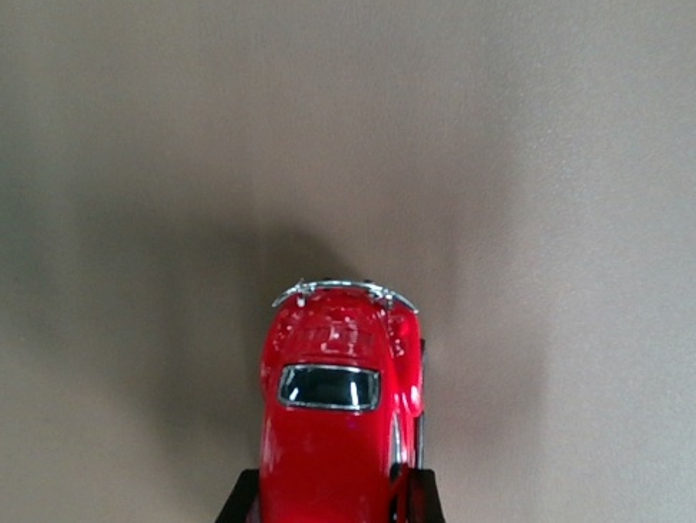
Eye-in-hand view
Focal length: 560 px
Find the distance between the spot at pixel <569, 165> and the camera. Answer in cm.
Somewhere near 14.9cm.
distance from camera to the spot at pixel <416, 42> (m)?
I'd say 0.150m.
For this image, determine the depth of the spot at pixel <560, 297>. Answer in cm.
I'd say 15.5cm.
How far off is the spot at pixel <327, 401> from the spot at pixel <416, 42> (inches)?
About 3.8in.
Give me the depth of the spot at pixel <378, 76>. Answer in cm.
I'd estimate 15.3cm.
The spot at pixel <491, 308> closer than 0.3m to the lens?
Yes.
